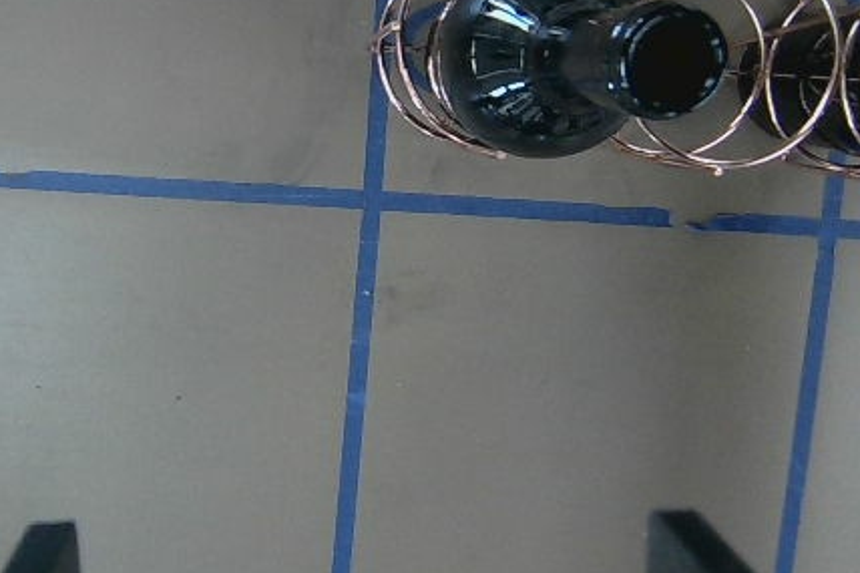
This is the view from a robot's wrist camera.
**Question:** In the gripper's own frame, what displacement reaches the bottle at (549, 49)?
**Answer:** Right: 0.065 metres, up: 0.091 metres, forward: 0.125 metres.

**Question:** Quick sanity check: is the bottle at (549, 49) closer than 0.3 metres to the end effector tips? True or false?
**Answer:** True.

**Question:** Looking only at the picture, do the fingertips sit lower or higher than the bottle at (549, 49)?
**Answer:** Lower.

